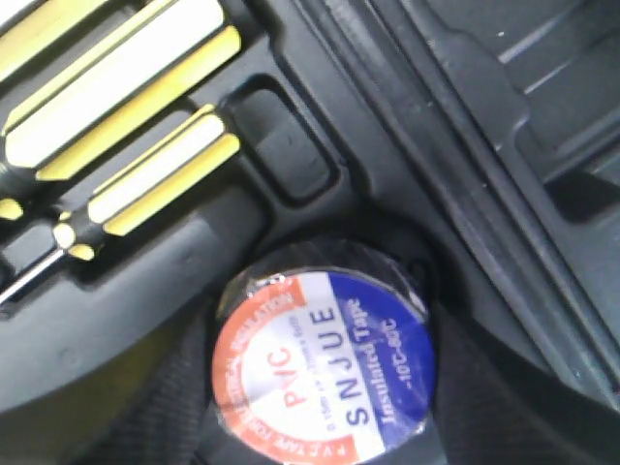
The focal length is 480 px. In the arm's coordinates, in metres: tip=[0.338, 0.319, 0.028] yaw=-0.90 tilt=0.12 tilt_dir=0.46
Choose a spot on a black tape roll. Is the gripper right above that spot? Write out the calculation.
Black tape roll: at (325, 363)
Where the gripper would land: (315, 346)
Offset right in the image ≈ 0.002 m
Offset up in the image ≈ 0.004 m
Image right, in the arm's axes = (cos(yaw), sin(yaw)) = (cos(-0.90), sin(-0.90)) = (0.622, -0.783)
Image up, in the arm's axes = (-sin(yaw), cos(yaw)) = (0.783, 0.622)
Move = offset right × image right + offset up × image up = 0.002 × (0.622, -0.783) + 0.004 × (0.783, 0.622) = (0.004, 0.001) m
Goal = tip + move = (0.338, 0.319) + (0.004, 0.001) = (0.342, 0.320) m
Distance to move = √(0.004² + 0.001²) = 0.004 m
Lined up (within 0.02 m)? 0.004 < 0.02, so yes
